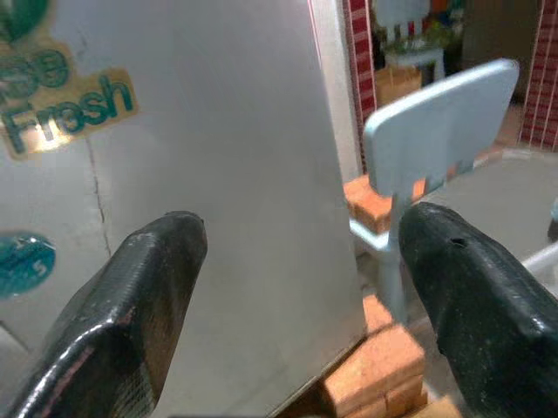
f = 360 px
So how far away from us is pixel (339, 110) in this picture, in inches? Close to 37.8 in.
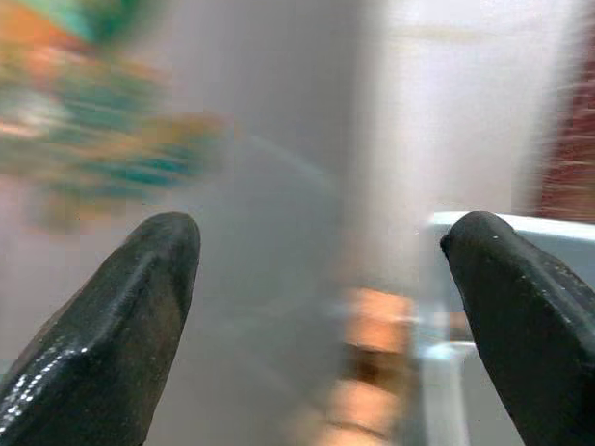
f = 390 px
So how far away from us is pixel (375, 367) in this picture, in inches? Close to 33.4 in.
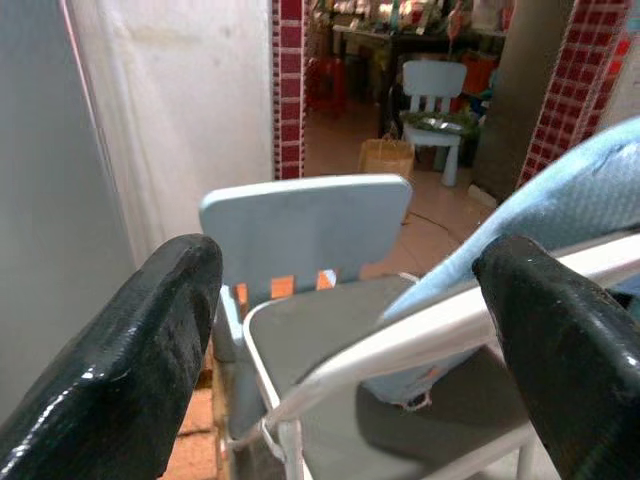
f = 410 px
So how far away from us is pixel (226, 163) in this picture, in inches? Close to 37.6 in.
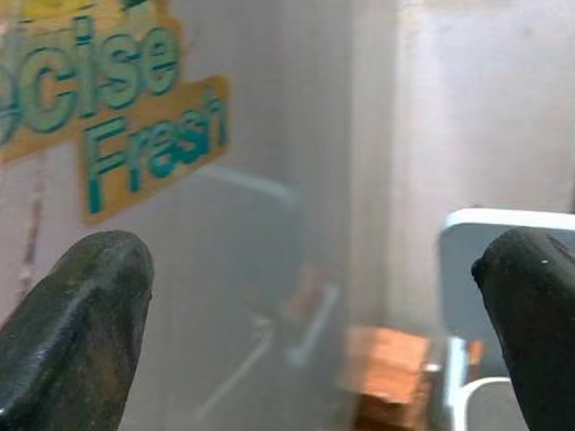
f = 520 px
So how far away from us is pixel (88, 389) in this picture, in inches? Close to 2.7 in.
